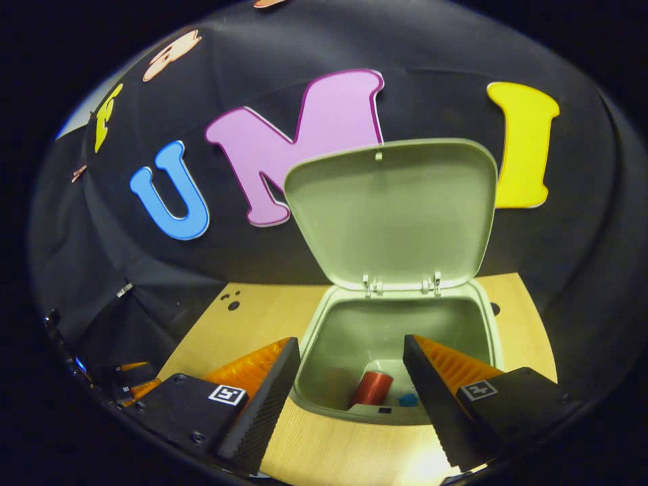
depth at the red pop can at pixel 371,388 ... 31.1 centimeters
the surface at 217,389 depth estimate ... 6.3 centimeters
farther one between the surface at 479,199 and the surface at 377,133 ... The surface at 377,133
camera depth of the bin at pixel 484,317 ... 16.7 centimeters
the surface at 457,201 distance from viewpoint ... 16.0 centimeters
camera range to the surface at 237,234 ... 55.5 centimeters
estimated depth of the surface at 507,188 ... 28.3 centimeters
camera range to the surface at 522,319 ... 34.3 centimeters
